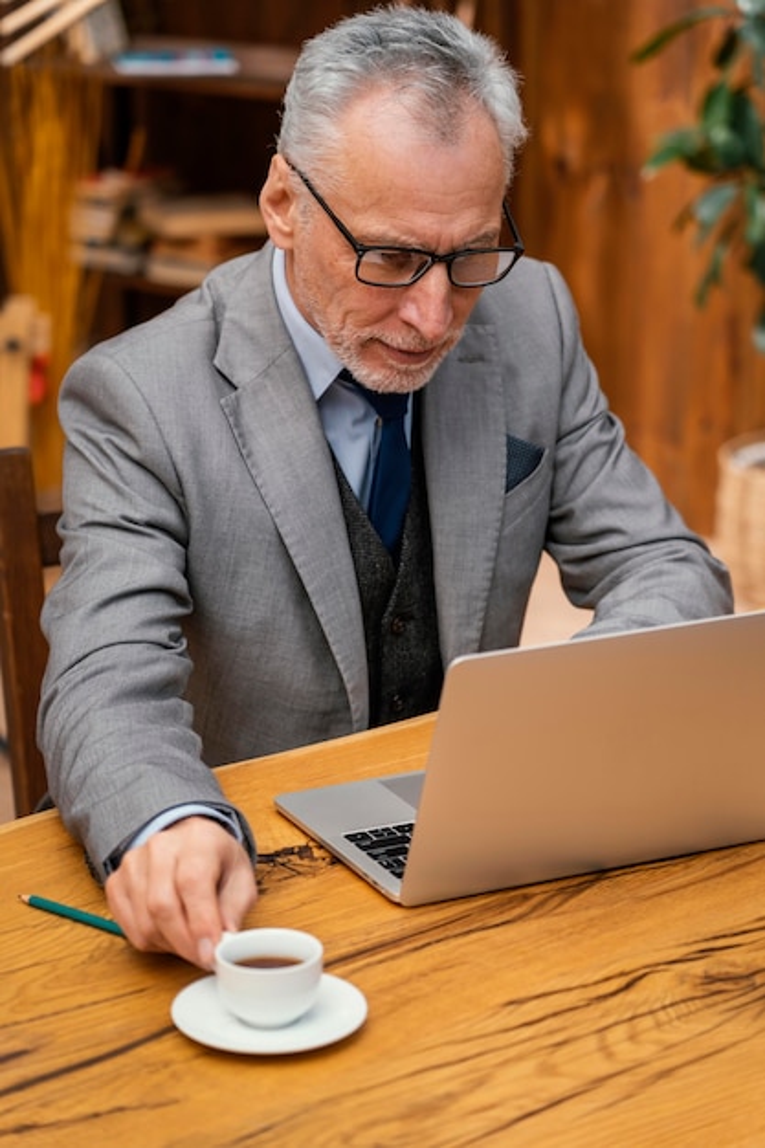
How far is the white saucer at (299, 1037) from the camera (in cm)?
158.1
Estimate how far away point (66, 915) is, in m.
1.73
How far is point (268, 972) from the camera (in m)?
1.56
